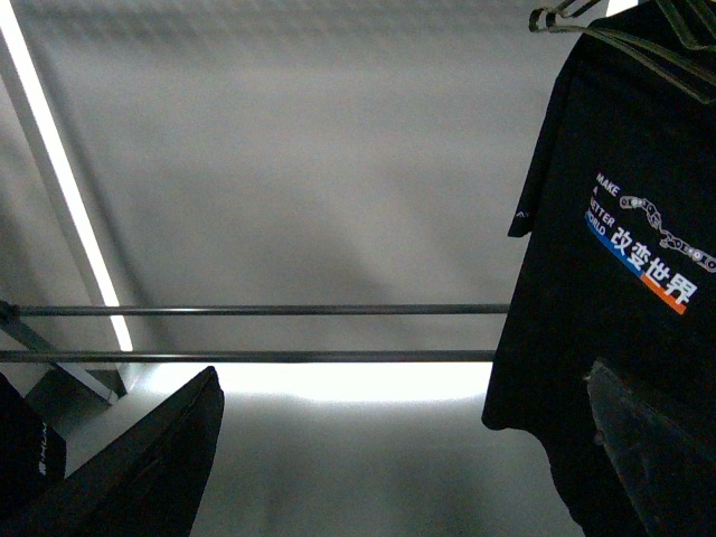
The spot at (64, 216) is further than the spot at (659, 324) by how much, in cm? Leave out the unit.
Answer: 81.9
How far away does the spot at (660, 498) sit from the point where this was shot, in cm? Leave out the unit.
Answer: 7.9
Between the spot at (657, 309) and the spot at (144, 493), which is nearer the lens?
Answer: spot at (144, 493)
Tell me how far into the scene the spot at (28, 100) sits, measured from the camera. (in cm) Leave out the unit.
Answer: 117.1
